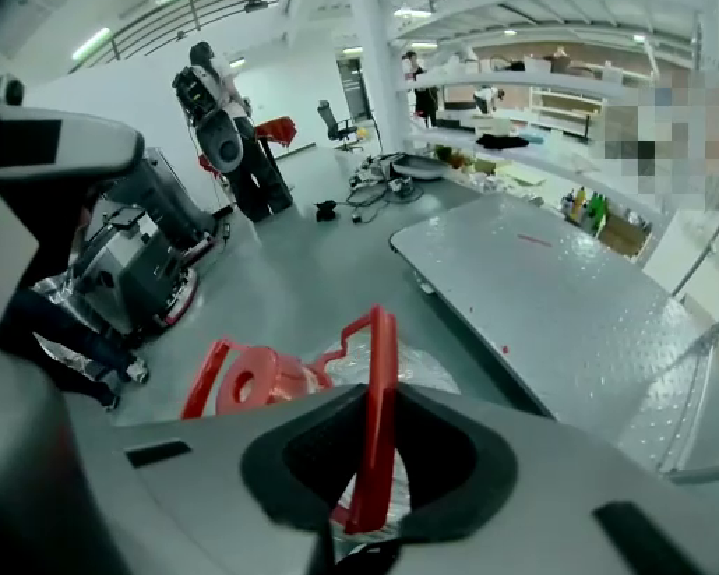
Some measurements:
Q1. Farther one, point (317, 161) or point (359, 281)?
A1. point (317, 161)

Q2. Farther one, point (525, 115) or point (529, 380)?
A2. point (525, 115)

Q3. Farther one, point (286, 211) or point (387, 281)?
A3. point (286, 211)

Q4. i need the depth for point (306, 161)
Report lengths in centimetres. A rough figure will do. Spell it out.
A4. three hundred thirty centimetres

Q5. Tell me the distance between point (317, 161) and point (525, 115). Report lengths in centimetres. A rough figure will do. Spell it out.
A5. five hundred thirty-four centimetres

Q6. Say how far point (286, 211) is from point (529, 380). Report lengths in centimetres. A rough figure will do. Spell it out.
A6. one hundred ninety-seven centimetres

